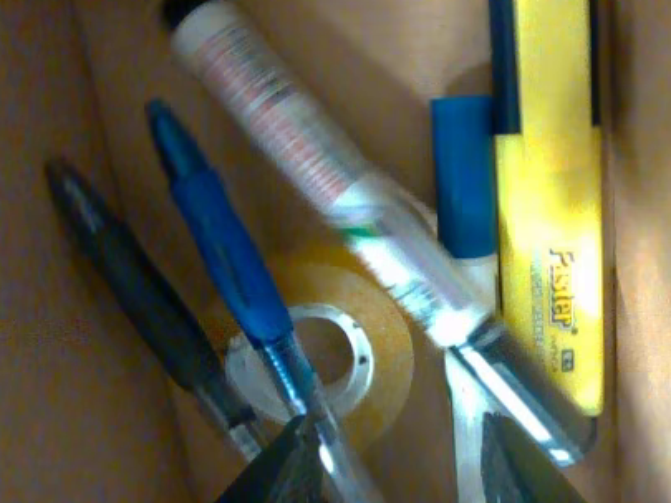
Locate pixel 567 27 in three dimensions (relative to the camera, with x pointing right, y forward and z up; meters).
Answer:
(0.052, 0.113, 0.050)

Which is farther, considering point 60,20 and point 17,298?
point 60,20

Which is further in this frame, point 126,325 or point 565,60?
point 126,325

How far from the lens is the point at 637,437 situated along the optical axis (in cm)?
13.6

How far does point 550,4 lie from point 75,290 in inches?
4.91

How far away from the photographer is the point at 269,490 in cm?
6.8

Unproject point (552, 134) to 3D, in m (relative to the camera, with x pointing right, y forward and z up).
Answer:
(0.050, 0.119, 0.027)

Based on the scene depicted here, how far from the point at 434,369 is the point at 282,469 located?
87 millimetres

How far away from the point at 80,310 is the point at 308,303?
5.2cm

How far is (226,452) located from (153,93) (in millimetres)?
103

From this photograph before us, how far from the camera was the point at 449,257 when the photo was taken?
0.13 m

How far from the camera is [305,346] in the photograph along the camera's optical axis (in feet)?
0.49

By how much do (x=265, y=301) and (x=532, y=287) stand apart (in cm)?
6.4

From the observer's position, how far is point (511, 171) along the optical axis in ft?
0.41

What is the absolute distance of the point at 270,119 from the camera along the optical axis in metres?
0.12

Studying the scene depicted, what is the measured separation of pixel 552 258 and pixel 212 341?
0.281 feet

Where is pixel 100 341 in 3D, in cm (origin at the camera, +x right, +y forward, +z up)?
(-5.6, 13.7, -2.2)

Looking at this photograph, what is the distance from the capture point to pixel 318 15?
132 millimetres

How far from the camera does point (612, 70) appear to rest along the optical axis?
0.12m

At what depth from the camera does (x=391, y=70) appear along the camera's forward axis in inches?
5.25

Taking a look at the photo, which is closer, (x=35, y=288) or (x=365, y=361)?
(x=35, y=288)
